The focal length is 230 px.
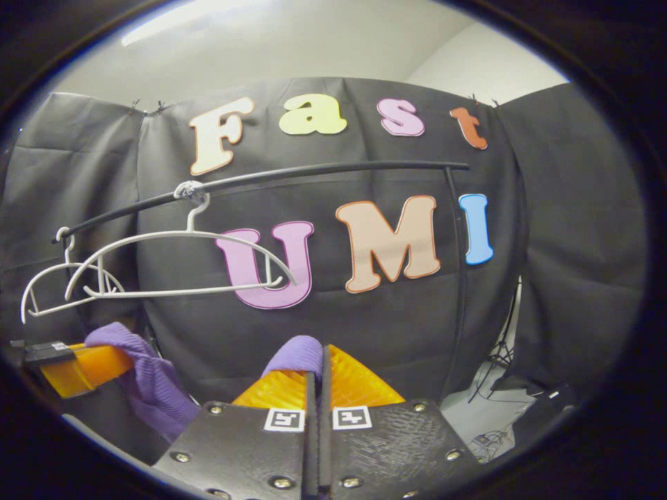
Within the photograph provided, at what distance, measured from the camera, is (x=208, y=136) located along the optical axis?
1.994ft

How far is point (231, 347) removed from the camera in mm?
628

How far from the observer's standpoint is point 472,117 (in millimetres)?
757

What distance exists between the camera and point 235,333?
63.3cm

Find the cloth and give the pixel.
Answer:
[152,385]

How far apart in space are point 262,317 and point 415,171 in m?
0.754

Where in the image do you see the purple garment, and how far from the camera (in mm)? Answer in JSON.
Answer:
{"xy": [298, 355], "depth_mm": 112}

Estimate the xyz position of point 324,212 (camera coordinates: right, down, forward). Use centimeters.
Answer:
(-2.5, -12.7, 66.3)

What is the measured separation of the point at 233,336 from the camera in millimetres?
632

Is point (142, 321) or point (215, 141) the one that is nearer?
point (142, 321)

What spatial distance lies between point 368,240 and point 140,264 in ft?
2.438

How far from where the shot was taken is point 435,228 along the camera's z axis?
705mm

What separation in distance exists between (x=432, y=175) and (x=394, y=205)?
221mm

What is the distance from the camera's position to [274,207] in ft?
2.129

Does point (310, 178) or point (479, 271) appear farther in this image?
point (479, 271)

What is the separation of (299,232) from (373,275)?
10.82 inches

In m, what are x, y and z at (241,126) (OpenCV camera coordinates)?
(-0.314, -0.500, 0.625)

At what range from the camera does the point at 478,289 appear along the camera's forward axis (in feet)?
2.467
